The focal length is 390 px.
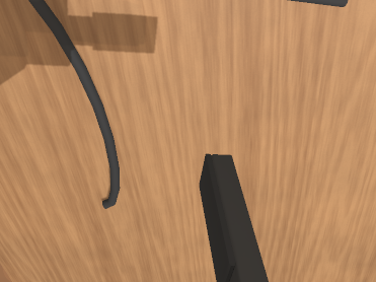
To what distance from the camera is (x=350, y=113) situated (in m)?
0.264

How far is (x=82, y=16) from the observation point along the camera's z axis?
7.93 inches

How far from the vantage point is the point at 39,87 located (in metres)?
0.231

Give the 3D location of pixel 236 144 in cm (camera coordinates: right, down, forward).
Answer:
(3.2, 0.2, 27.7)

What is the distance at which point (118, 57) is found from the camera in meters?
0.221

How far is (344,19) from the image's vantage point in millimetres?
217

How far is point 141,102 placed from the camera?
0.246 m

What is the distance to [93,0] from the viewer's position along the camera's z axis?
0.196 m

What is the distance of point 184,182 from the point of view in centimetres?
30.0

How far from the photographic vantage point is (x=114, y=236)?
34.3 centimetres
